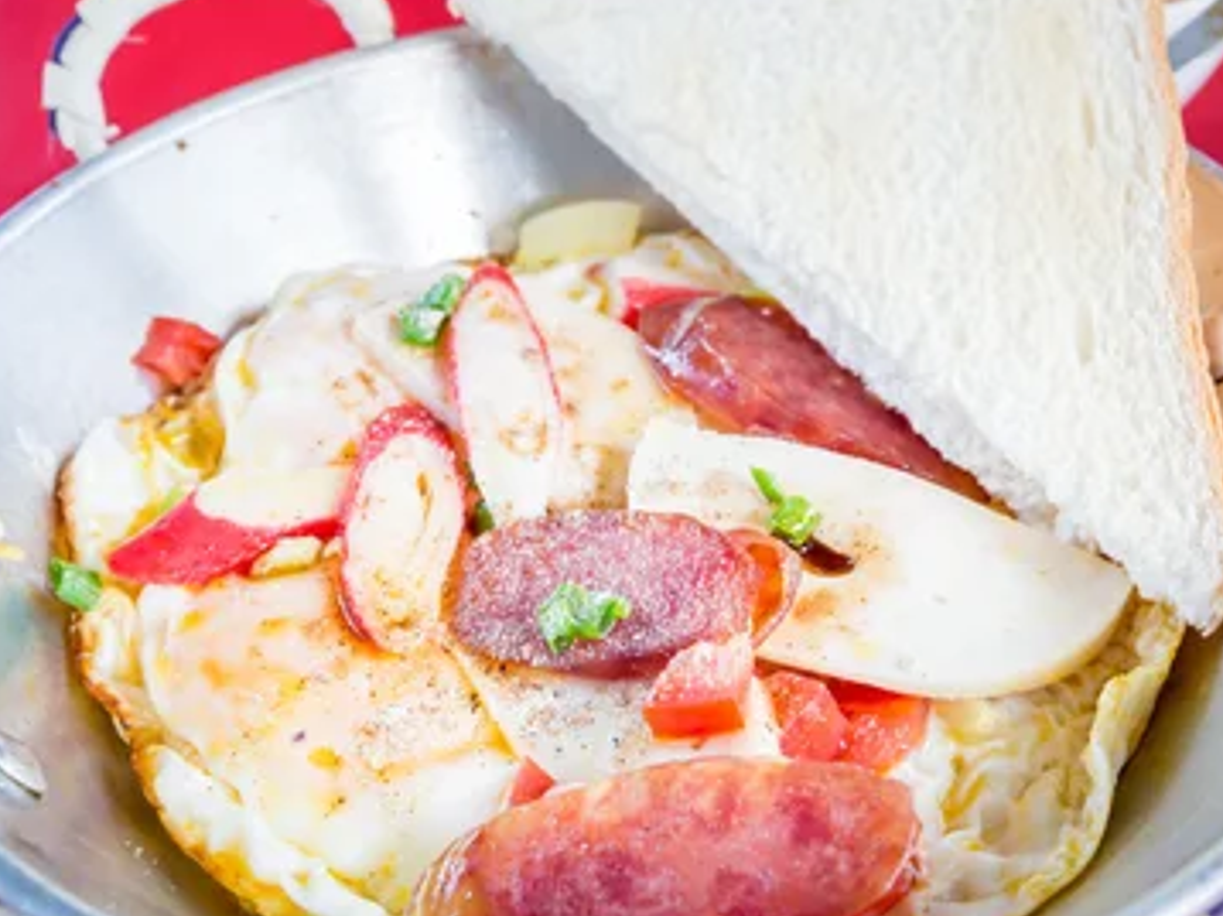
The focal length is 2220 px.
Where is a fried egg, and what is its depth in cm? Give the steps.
Position in the image: (459, 726)
Edge pixels: (70, 531), (1094, 839)
Size in pixels = sqrt((1094 - 70)^2 + (839 - 531)^2) = 1069 px
True size ≈ 11.0 cm
Distance = focal length * true size / size in pixels = 2220 * 11.0 / 1069 = 22.8 cm
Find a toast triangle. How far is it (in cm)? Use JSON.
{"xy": [927, 189], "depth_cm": 25.7}
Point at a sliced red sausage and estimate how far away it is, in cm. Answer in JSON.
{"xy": [650, 883], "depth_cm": 20.0}
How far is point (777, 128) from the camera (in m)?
0.267
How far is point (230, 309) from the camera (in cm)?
28.2
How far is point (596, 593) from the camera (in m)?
0.229
